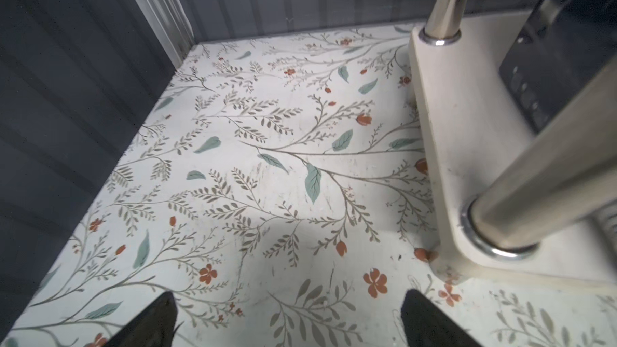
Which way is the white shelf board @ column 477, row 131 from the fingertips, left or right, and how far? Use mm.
112 to the right

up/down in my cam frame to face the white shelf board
up

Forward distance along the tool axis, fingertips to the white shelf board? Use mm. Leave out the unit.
69

